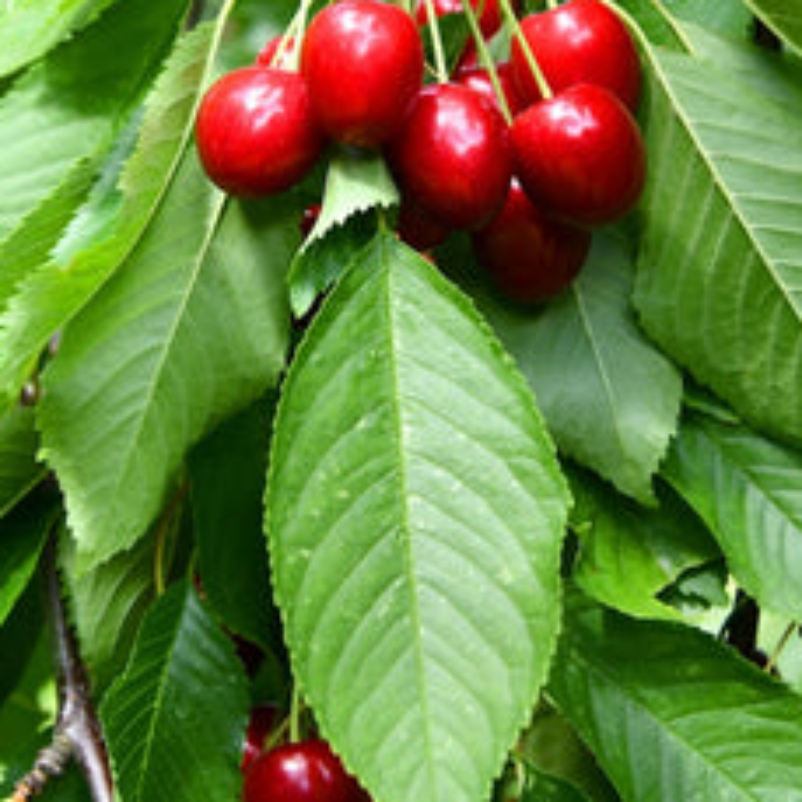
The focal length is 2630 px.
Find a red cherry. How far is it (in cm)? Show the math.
Location: (362, 71)
Edges: (358, 145), (365, 1)
Size in pixels = sqrt((365 - 358)^2 + (145 - 1)^2) = 144 px
True size ≈ 2.1 cm
Distance = focal length * true size / size in pixels = 2630 * 2.1 / 144 = 38.4 cm
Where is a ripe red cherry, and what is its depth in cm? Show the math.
Location: (453, 155)
Edges: (439, 85), (464, 229)
Size in pixels = sqrt((464 - 439)^2 + (229 - 85)^2) = 146 px
True size ≈ 2.2 cm
Distance = focal length * true size / size in pixels = 2630 * 2.2 / 146 = 39.6 cm
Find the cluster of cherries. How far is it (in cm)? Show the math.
Location: (450, 127)
Edges: (208, 92), (646, 152)
Size in pixels = sqrt((646 - 208)^2 + (152 - 92)^2) = 442 px
True size ≈ 6.7 cm
Distance = focal length * true size / size in pixels = 2630 * 6.7 / 442 = 39.9 cm
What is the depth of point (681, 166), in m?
0.420
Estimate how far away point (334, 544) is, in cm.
38.0
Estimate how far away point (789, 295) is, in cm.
40.9
